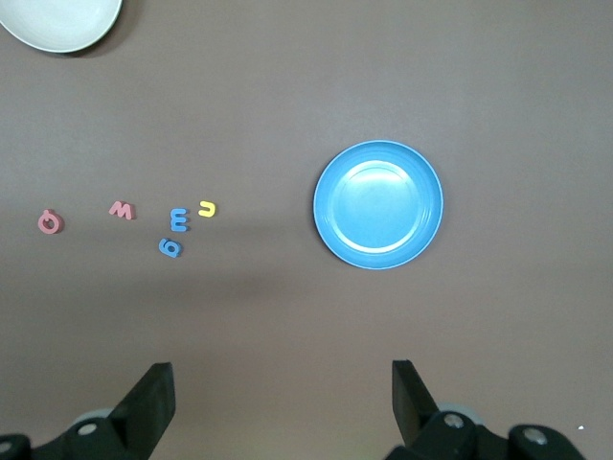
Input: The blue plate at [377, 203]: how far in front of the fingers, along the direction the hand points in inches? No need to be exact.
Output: 17
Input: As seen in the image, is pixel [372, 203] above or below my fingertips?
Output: above
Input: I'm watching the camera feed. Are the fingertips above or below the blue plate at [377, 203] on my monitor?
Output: below
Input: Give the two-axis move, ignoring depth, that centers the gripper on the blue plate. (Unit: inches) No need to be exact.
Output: right 5, up 2
